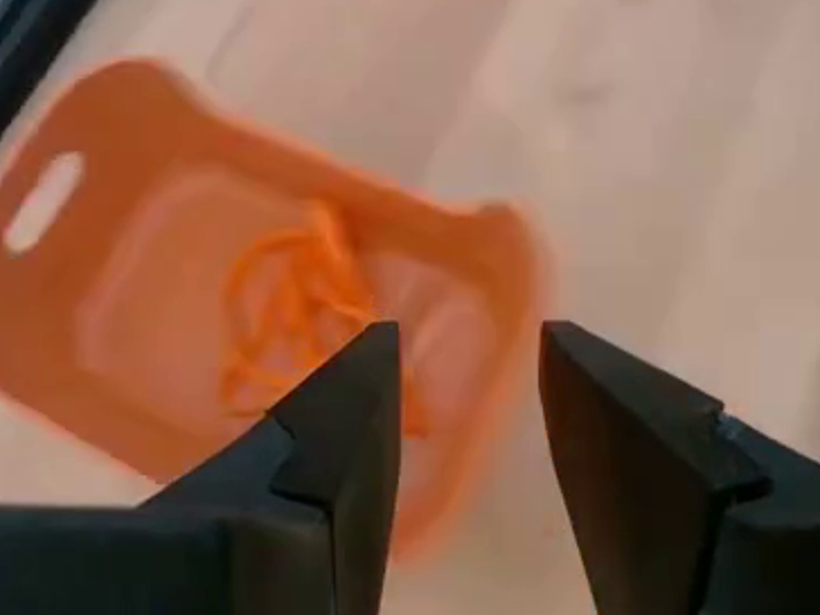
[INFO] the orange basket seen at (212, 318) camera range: 24.3 cm.
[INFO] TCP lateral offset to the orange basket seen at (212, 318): Left: 7.5 cm.
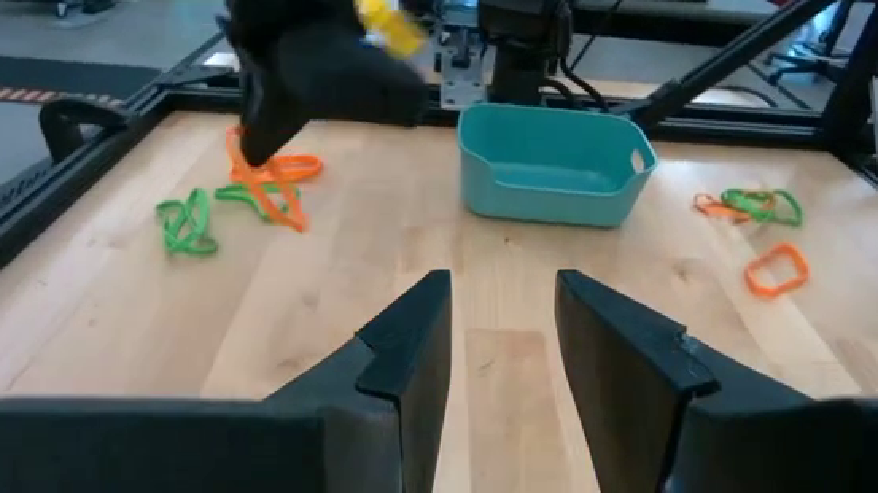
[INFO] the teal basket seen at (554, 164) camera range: 47.3 cm.
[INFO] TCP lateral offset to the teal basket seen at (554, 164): Right: 7.6 cm.
